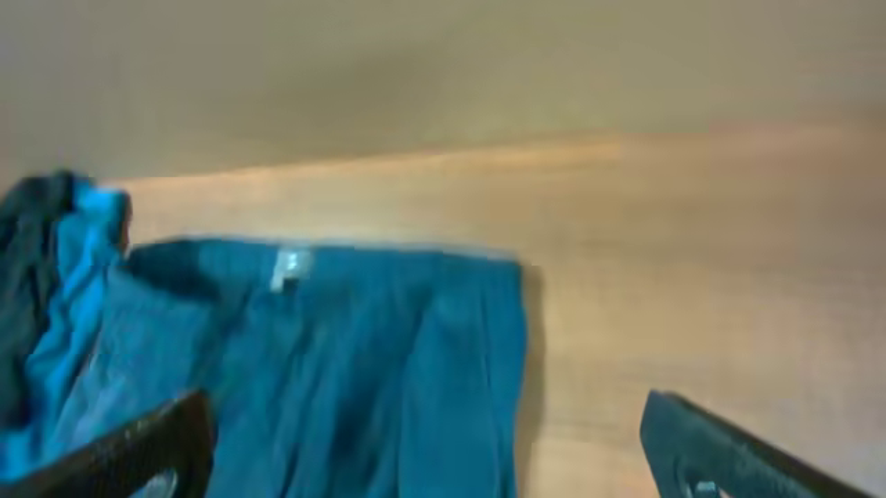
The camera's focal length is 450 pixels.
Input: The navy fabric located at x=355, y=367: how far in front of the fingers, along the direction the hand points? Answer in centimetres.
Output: About 20.9 centimetres
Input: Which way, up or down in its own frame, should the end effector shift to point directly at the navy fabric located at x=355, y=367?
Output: Down
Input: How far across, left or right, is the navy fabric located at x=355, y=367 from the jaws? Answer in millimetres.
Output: 67 millimetres to the left
